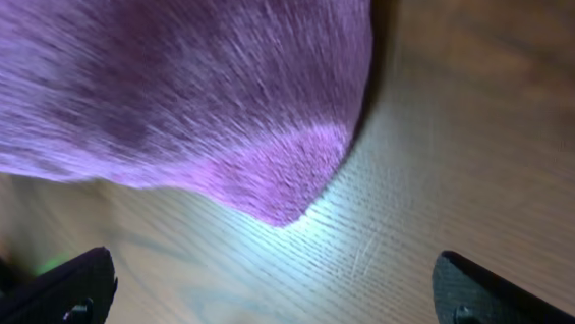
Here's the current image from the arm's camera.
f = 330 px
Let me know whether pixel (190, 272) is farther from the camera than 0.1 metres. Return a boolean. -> True
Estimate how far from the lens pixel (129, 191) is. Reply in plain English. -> From the lens, pixel (129, 191) is about 0.246 metres away.
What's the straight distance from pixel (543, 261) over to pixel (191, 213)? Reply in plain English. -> The segment joining pixel (543, 261) and pixel (191, 213) has a length of 0.193 metres.
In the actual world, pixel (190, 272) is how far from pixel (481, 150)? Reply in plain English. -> Pixel (190, 272) and pixel (481, 150) are 0.207 metres apart.
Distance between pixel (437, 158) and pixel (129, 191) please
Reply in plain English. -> Measured point to point, pixel (437, 158) and pixel (129, 191) are 0.211 metres apart.
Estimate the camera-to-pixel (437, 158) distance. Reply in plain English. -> The depth of pixel (437, 158) is 0.151 metres.
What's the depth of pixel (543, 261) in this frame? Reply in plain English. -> The estimated depth of pixel (543, 261) from the camera is 0.148 metres.
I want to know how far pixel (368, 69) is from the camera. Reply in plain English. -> The camera is separated from pixel (368, 69) by 0.148 metres.
